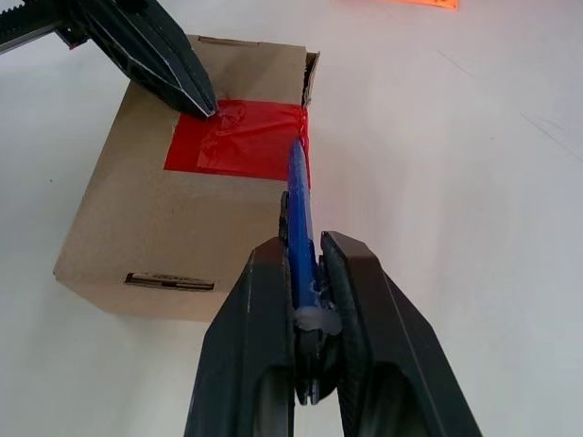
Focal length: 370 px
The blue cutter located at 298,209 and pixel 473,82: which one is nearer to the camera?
blue cutter located at 298,209
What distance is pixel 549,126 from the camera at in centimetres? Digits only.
26
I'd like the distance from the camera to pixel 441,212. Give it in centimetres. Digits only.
22
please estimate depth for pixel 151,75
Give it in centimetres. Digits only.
16
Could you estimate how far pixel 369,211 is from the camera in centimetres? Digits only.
22
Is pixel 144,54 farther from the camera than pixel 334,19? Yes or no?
No.
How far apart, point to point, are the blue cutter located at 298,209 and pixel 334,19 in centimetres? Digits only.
26
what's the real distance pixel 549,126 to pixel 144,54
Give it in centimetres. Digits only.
27
